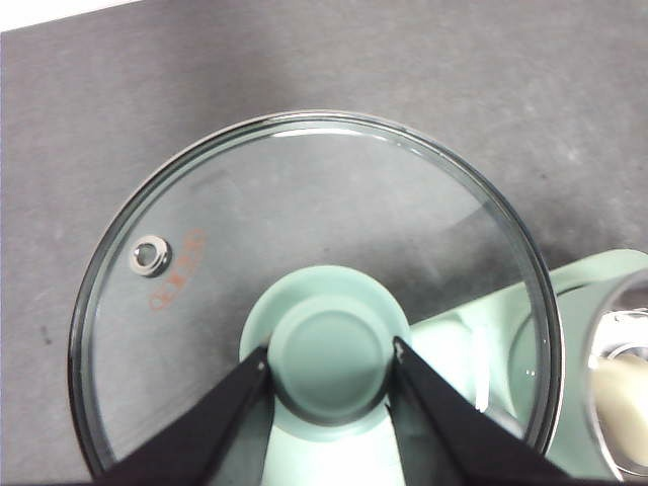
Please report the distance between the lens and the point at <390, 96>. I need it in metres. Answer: 0.450 metres.
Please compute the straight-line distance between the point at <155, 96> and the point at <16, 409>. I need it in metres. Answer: 0.282 metres.
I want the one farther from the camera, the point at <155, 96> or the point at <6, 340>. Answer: The point at <155, 96>.
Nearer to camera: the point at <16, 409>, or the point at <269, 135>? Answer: The point at <269, 135>.
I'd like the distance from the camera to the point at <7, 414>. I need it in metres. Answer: 0.348 metres.
